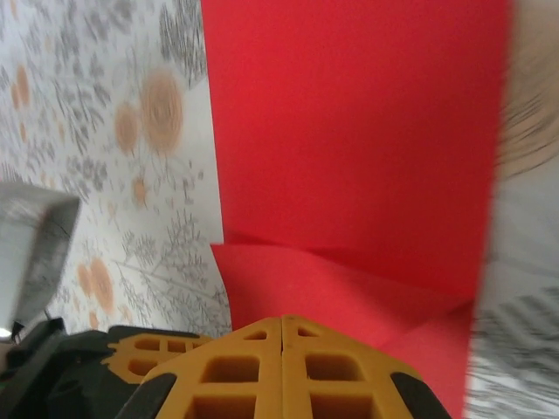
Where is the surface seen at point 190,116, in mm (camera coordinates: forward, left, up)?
(157, 41, 42)

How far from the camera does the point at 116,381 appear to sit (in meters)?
0.113

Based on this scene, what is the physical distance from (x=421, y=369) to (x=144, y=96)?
0.177 meters

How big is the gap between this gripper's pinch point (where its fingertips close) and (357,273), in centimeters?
3.1

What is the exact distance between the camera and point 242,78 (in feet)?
0.425

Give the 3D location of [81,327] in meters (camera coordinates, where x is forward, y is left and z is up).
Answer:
(0.340, 0.198, -0.119)

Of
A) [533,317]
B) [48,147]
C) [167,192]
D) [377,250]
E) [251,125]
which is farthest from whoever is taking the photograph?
[48,147]

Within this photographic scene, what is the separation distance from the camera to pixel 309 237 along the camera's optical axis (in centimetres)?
12.1

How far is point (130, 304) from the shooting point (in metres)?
0.243

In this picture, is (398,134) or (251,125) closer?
(398,134)

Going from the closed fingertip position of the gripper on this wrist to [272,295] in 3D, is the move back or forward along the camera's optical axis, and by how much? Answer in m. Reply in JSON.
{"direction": "forward", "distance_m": 0.044}

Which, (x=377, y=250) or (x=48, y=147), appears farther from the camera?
(x=48, y=147)

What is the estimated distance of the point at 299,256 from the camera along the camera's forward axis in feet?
0.407

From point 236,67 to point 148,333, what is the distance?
0.387 ft

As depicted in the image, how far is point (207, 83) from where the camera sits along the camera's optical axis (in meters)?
0.145

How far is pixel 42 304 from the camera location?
12.3cm

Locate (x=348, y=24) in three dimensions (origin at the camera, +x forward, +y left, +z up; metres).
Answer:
(0.098, -0.019, 0.053)

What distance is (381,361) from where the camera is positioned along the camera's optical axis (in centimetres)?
6.8

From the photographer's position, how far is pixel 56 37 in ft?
0.836

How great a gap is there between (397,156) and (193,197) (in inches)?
4.08

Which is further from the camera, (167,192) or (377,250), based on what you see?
(167,192)

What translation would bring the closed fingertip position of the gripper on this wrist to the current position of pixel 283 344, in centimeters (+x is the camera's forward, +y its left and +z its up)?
(-1.8, 0.0, 0.5)

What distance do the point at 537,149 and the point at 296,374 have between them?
2.72 inches

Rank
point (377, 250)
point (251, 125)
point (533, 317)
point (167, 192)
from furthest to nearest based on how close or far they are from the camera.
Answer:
point (167, 192), point (251, 125), point (377, 250), point (533, 317)

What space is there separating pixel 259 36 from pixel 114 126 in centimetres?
13.3

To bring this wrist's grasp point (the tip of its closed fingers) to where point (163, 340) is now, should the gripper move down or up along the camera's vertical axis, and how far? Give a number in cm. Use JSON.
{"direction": "down", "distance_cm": 2.3}

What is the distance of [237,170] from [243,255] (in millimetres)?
35
